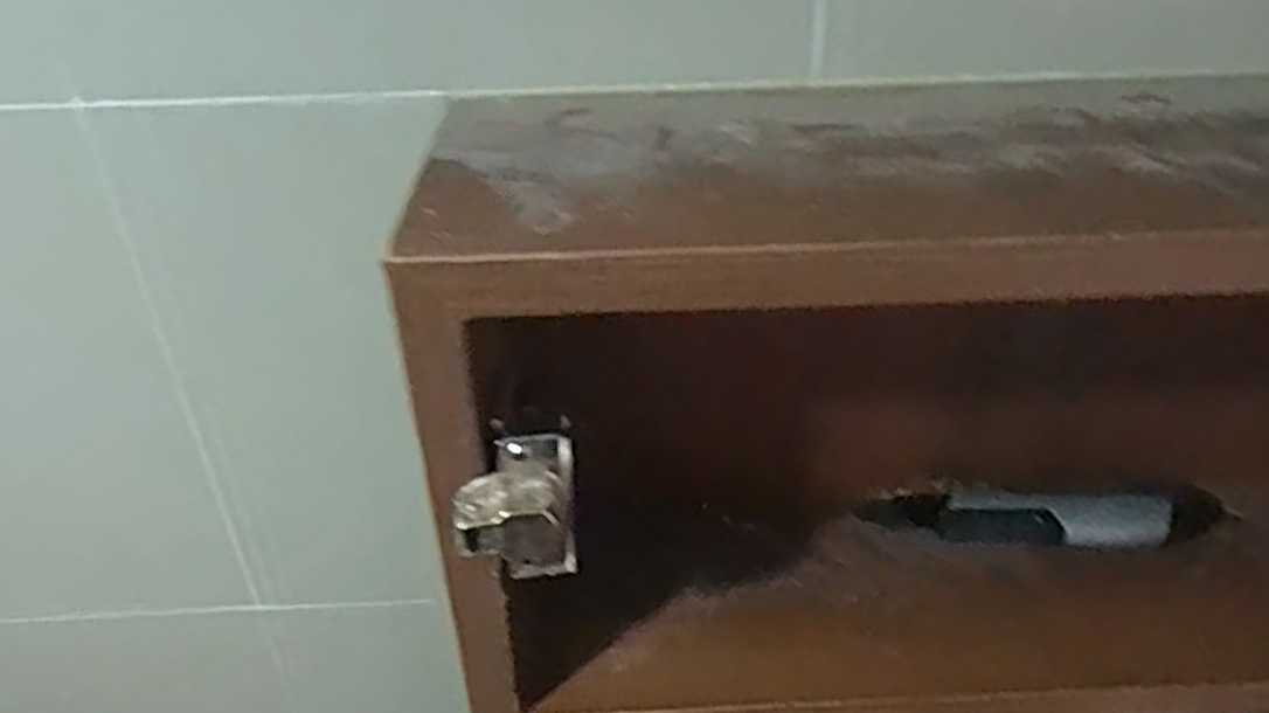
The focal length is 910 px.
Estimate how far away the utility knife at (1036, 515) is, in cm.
43.5
